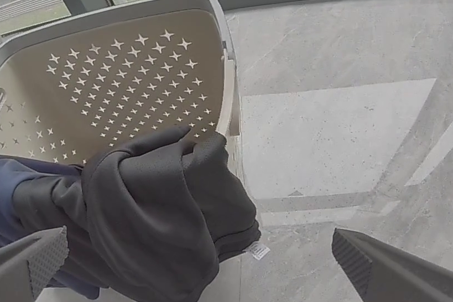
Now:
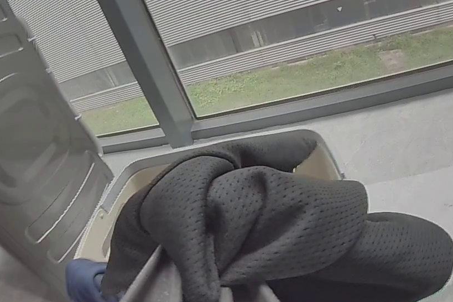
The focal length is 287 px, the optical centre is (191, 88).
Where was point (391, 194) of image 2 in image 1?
[308, 90]
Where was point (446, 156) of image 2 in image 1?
[372, 59]
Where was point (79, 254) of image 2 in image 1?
out of view
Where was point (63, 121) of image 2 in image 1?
out of view
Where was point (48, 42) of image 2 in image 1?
out of view
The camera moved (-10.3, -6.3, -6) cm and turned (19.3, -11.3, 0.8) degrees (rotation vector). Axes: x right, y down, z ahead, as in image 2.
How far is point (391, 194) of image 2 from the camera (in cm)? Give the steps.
Same point in image 1: (308, 90)
Lens distortion: too large to triangulate
Depth by eye ≈ 60.4 cm
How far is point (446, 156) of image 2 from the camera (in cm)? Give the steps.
Same point in image 1: (372, 59)
Lens distortion: too large to triangulate
Depth by eye ≈ 60.7 cm
